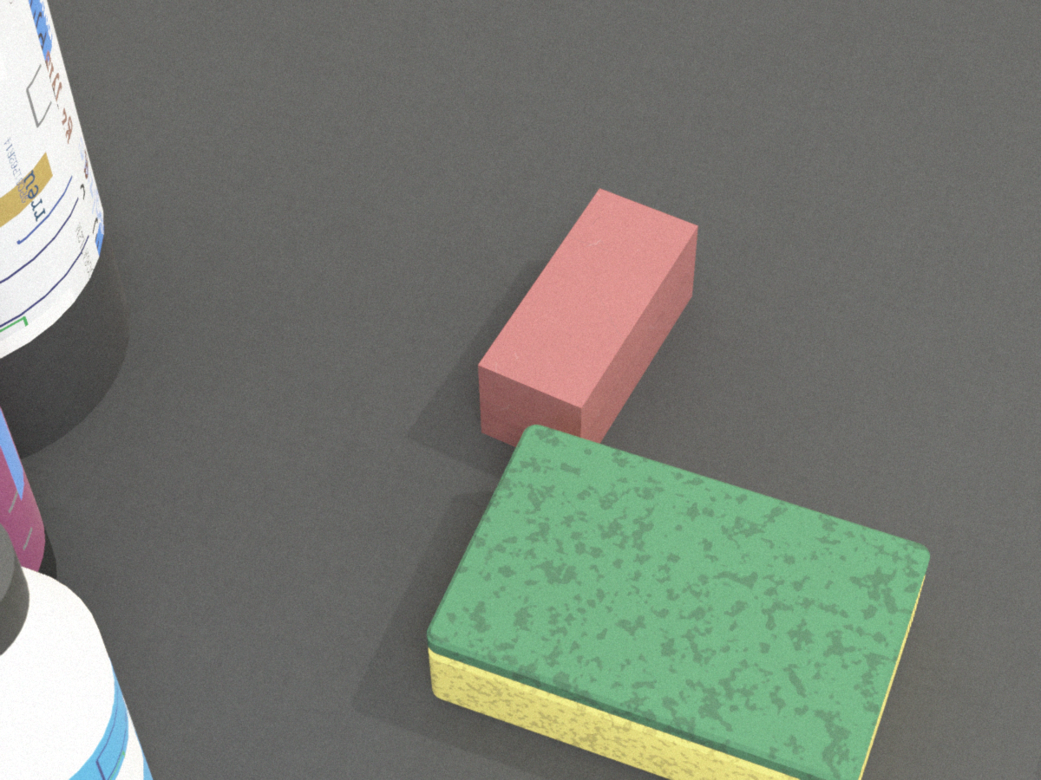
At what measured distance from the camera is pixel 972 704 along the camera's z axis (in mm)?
470

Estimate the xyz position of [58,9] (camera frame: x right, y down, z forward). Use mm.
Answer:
(-141, -116, 617)

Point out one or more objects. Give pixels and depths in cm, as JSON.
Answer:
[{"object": "sponge", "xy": [674, 618], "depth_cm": 45.3}]

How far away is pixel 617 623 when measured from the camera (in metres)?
0.452

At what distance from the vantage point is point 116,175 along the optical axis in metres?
0.575

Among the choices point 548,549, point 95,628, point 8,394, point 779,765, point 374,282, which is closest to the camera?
point 95,628

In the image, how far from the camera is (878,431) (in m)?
0.518

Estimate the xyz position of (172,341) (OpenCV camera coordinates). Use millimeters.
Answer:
(-93, -13, 539)

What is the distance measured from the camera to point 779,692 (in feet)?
1.447

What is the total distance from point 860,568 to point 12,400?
21.0 centimetres

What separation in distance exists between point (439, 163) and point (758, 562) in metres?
0.173

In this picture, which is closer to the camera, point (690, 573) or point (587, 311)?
point (690, 573)

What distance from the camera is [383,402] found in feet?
1.723

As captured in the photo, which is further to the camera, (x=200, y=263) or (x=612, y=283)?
(x=200, y=263)

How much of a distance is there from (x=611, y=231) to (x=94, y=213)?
131mm

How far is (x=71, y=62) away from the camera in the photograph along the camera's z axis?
603mm

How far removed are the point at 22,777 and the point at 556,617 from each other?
13.0cm

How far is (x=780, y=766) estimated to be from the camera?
433mm
